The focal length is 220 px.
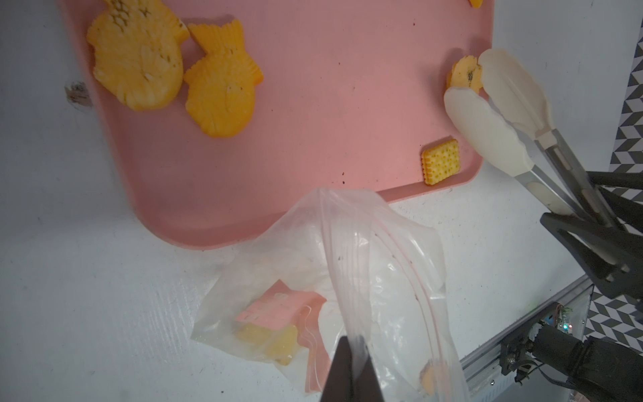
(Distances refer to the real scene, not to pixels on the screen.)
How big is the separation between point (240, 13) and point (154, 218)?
0.128 meters

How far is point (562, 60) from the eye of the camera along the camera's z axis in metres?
0.320

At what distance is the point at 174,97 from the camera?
4.82 inches

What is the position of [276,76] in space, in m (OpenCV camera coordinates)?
(-0.043, -0.089, 0.154)

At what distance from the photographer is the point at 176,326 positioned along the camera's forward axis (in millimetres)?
155

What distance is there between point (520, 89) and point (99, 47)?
299 mm

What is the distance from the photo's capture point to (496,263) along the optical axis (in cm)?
33.8

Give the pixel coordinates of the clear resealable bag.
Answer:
[376, 271]

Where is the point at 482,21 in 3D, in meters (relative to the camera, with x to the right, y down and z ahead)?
(0.143, -0.184, 0.228)

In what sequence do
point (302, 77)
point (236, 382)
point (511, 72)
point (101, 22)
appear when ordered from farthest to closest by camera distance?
1. point (511, 72)
2. point (236, 382)
3. point (302, 77)
4. point (101, 22)

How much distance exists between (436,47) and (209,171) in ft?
0.726

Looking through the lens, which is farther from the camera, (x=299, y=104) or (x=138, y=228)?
(x=299, y=104)

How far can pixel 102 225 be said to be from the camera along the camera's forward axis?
12.8 cm

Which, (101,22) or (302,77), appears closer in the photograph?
(101,22)

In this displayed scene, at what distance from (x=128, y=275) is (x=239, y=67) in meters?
0.136

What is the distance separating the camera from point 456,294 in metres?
0.304

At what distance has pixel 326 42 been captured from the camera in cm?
16.5

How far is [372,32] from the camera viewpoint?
179 mm
